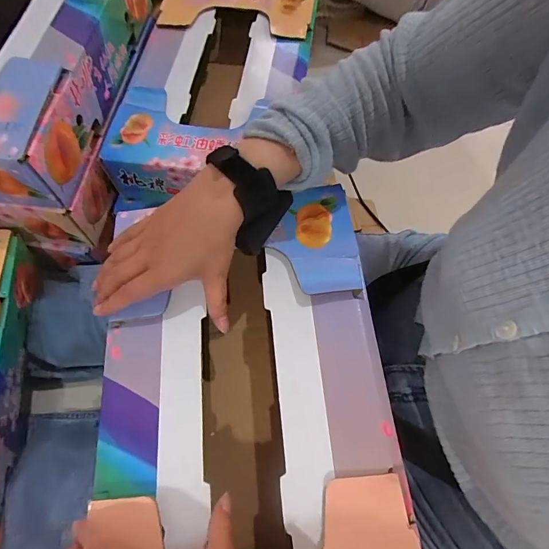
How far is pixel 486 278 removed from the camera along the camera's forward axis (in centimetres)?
23.5

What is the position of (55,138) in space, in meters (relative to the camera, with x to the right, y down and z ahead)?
(-0.241, -0.150, 0.401)

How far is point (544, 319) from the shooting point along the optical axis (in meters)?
0.204

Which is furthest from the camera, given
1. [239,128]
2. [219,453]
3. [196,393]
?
[239,128]

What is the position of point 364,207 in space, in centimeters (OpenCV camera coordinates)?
(15.9, -12.0, 68.0)

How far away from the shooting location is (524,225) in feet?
0.711

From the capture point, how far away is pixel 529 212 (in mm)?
214

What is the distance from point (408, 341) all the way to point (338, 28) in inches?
30.31

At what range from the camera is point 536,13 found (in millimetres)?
220

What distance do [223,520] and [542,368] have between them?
0.236m

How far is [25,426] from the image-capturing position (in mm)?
499

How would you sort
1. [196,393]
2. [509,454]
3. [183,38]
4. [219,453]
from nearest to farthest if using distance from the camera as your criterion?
[509,454] < [196,393] < [219,453] < [183,38]

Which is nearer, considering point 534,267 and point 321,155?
point 534,267

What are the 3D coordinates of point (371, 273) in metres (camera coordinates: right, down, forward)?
(0.112, -0.002, 0.442)

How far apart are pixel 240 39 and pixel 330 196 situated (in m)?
0.423

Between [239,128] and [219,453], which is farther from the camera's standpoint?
[239,128]

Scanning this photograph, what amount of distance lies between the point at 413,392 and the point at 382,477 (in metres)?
0.085

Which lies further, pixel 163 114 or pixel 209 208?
pixel 163 114

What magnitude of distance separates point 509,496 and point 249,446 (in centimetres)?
23.6

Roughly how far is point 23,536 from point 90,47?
54.7cm

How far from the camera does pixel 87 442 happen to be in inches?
18.99

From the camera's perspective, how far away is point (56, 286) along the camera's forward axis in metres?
0.519

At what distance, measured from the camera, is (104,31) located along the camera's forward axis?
0.454m
